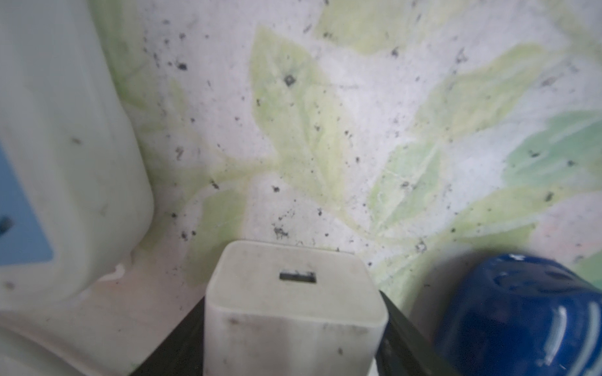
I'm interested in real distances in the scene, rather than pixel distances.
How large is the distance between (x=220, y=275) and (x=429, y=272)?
0.09m

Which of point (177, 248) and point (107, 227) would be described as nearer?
point (107, 227)

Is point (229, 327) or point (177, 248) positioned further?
point (177, 248)

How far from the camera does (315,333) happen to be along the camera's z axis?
0.06 metres

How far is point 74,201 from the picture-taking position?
55mm

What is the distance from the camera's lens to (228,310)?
0.201 ft

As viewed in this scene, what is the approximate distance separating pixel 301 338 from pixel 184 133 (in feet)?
0.24

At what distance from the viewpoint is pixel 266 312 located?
6.2 centimetres

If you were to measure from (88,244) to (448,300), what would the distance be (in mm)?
138

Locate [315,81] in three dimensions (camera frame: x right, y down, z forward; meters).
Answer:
(0.005, -0.034, 0.073)

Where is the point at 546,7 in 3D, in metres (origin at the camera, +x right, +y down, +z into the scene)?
(0.076, -0.052, 0.068)

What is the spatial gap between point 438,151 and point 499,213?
1.52 inches

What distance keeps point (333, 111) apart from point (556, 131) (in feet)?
0.27

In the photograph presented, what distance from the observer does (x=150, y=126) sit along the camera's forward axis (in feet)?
0.25

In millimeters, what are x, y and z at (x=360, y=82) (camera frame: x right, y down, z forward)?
(20, -33, 73)

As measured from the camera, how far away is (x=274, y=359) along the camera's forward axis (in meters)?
0.07

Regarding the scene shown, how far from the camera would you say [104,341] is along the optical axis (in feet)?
0.35

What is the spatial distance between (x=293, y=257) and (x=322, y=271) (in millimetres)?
12

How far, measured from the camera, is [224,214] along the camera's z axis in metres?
0.09

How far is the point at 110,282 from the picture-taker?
97 mm

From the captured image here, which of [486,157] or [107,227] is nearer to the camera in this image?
[107,227]
